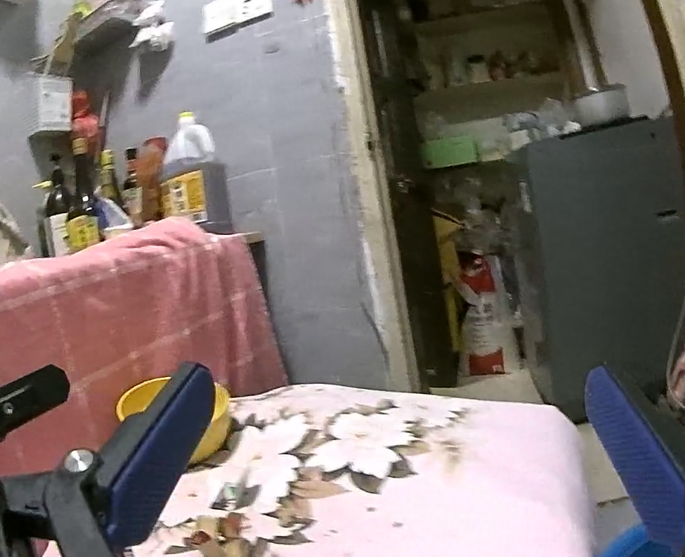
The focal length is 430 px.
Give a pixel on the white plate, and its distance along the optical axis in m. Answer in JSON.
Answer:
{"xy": [237, 5], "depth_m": 0.790}

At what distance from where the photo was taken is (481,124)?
189.7 centimetres

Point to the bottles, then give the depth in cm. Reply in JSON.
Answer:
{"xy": [82, 205], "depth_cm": 76.4}

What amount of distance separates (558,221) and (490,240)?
24.79 inches

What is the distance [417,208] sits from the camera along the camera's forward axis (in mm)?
1573

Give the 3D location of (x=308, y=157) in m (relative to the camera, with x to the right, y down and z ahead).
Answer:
(-0.069, -0.231, 0.811)

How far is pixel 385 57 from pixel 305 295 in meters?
1.117

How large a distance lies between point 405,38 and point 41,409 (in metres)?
2.066

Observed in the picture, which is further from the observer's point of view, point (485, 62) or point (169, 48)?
point (485, 62)

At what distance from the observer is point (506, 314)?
162.1 cm

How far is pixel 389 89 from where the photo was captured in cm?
151.9

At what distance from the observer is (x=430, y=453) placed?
0.352m

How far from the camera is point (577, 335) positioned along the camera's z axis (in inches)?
41.39

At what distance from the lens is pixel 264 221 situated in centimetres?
85.7

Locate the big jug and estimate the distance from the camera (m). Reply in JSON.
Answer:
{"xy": [189, 181], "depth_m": 0.720}

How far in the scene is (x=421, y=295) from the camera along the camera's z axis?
155.5 cm

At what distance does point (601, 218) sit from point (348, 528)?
1.016 m

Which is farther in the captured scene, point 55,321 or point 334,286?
point 334,286

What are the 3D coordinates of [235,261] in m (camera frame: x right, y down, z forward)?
(-0.183, -0.026, 0.720)

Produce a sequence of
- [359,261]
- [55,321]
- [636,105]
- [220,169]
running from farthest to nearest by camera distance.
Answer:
[636,105] → [359,261] → [220,169] → [55,321]
